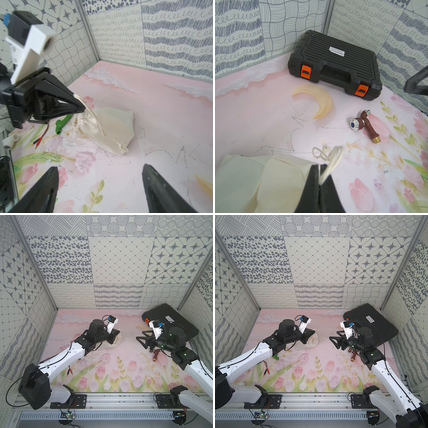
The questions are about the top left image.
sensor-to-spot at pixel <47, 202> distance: 7.9 centimetres
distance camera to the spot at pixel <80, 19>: 73.6 centimetres
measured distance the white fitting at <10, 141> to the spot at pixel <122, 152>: 53.2 centimetres
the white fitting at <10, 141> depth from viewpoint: 54.2 centimetres
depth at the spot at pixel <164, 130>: 39.2 centimetres
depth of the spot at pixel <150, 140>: 38.5 centimetres
